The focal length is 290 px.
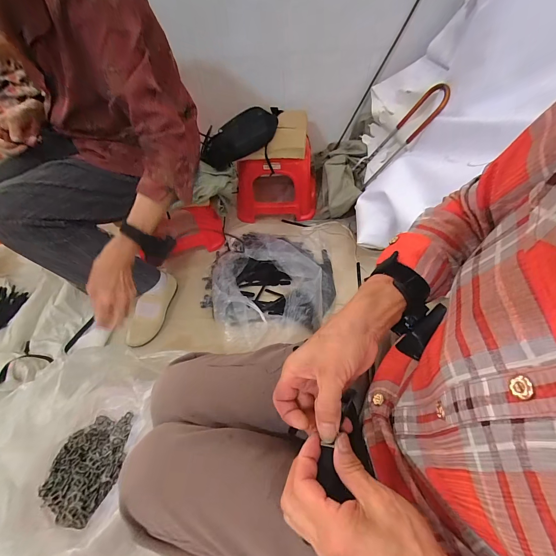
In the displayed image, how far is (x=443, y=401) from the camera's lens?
0.719ft

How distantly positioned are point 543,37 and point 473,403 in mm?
950

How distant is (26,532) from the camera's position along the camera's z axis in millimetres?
429

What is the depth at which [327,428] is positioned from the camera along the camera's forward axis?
0.788 feet

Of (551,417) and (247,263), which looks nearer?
(551,417)

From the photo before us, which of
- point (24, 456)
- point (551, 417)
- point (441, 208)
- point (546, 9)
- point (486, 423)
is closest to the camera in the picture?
point (551, 417)

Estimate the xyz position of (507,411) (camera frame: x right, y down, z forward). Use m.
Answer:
(0.129, 0.075, 0.164)

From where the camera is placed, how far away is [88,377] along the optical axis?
595 millimetres

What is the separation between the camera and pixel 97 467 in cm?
51.4

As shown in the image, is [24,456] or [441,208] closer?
[441,208]

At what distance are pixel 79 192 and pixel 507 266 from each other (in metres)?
0.782

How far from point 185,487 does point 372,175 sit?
1113mm

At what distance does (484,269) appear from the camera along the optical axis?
0.201 metres

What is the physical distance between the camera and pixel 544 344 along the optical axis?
0.517 feet

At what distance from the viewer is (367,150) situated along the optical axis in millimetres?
1187

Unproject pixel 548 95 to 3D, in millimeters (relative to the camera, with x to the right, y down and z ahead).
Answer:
(660, -446, 713)

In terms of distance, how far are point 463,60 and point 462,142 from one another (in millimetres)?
263

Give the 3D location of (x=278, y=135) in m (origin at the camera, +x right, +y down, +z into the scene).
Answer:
(0.003, -0.490, 1.003)

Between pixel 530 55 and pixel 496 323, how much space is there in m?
0.899

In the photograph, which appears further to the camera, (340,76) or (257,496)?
(340,76)

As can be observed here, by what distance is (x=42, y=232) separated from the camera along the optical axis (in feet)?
2.072

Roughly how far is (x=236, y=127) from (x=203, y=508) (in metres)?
0.967

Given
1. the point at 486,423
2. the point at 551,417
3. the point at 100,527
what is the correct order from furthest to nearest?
the point at 100,527, the point at 486,423, the point at 551,417
